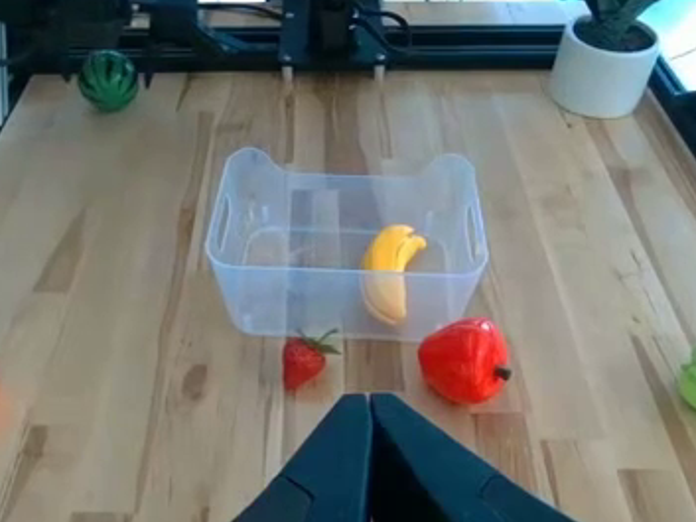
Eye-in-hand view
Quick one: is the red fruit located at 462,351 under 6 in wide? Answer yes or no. yes
